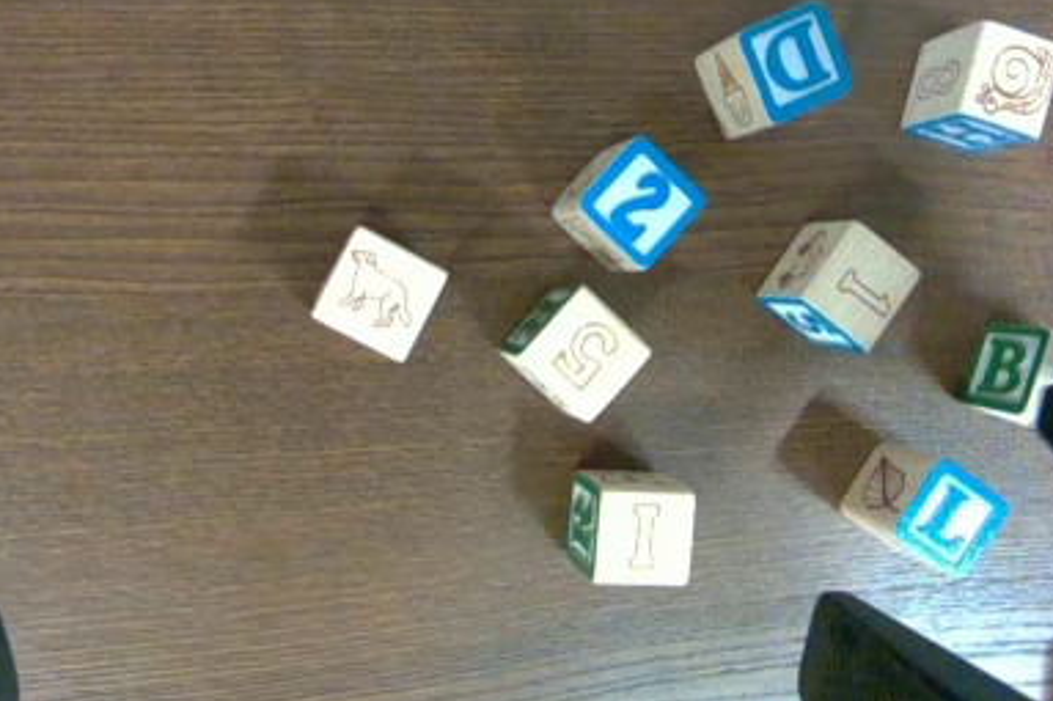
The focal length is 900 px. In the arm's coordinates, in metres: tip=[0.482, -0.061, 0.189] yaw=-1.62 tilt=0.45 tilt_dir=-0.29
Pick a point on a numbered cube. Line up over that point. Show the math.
Numbered cube: pixel (573, 347)
Going straight down, the gripper lands at: (341, 420)
Gap right in the picture ≈ 0.068 m
Gap up in the picture ≈ 0.026 m
Picture right, in the arm's axes = (cos(yaw), sin(yaw)) = (cos(-1.62), sin(-1.62)) = (-0.049, -0.999)
Picture up, in the arm's axes = (-sin(yaw), cos(yaw)) = (0.999, -0.049)
Move = gap right · picture right + gap up · picture up = 0.068 · (-0.049, -0.999) + 0.026 · (0.999, -0.049) = (0.023, -0.069) m
Goal = tip + move = (0.482, -0.061) + (0.023, -0.069) = (0.505, -0.130) m
Length of the move = √(0.023² + (-0.069)²) = 0.073 m
Lined up before moving (within 0.02 m)? 0.073 ≥ 0.02, so no
